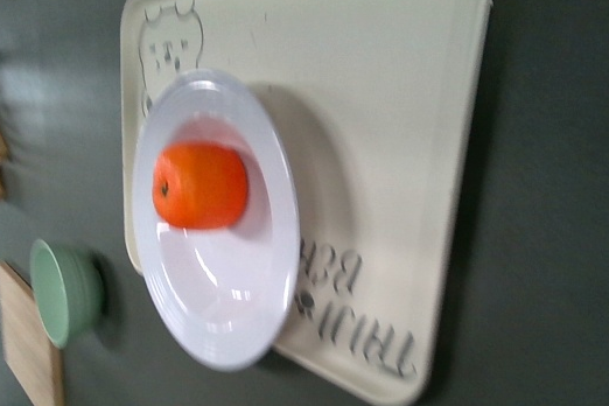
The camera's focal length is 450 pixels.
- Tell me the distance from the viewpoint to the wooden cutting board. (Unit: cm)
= 84.8
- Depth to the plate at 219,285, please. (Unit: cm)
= 38.2
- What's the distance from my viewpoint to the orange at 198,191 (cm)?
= 31.2
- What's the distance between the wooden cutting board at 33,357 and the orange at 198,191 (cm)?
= 74.2
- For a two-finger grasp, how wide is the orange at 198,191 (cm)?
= 6.6
